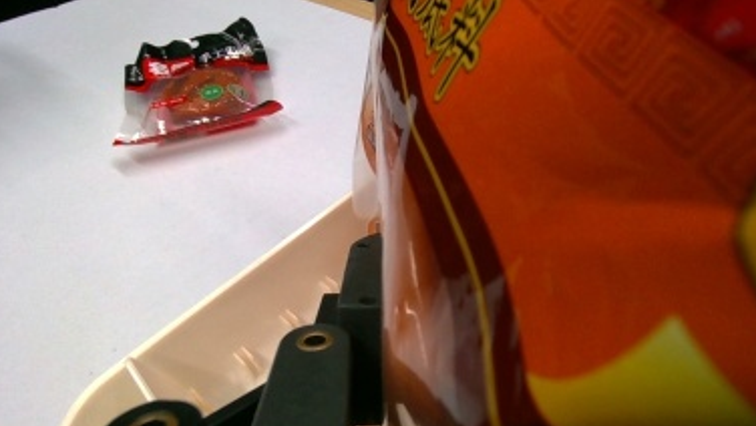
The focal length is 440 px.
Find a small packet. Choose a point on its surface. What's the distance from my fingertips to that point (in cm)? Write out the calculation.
Where the fingertips would meet: at (431, 264), depth ≈ 11.2 cm
Small packet: at (198, 83), depth ≈ 33.6 cm
Ahead = object depth - fingertip depth = 33.6 - 11.2 = 22.4 cm
Right of the fingertips ≈ -16.3 cm
Down from the fingertips ≈ -12.7 cm
Straight-line distance = √(ahead² + right² + down²) = √(22.4² + (-16.3)² + (-12.7)²) = 30.5 cm
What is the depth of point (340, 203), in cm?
19.7
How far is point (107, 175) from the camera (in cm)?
29.9
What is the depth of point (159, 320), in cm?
22.1
